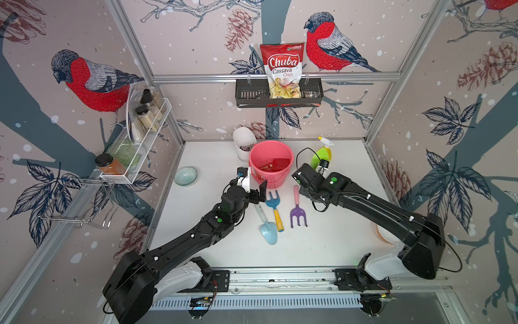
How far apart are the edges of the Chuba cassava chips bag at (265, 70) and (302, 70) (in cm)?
16.1
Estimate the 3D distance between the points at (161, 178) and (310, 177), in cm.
85.9
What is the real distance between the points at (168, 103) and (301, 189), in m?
0.730
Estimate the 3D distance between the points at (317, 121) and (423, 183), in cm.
61.2
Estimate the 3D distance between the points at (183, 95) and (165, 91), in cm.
8.6
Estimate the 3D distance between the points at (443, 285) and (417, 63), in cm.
91.4
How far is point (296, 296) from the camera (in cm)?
72.4
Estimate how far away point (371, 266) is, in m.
0.612
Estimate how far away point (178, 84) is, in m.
0.979
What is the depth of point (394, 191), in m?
1.041
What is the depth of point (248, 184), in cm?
69.1
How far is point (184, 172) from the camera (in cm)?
103.1
